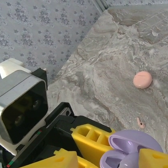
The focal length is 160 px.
In your own frame, how far and which ways do you need to move to touch the seated earbud at 127,165 in inches? Reply in plain English. The seated earbud at 127,165 is 0.6 inches right, 1.0 inches down and 0.7 inches forward.
Along the approach vector, what's the offset from the TCP to the round pink case at 142,79 in inches? Reply in plain English. That'd be 12.5 inches.
Is the pinkish-white earbud at 139,123 beyond where the jaws end up after a 7 inches advance along their pointing direction? Return a boolean. true
Which way is the round pink case at 142,79 from the gripper, left or right? Reply in plain English. My answer: right.
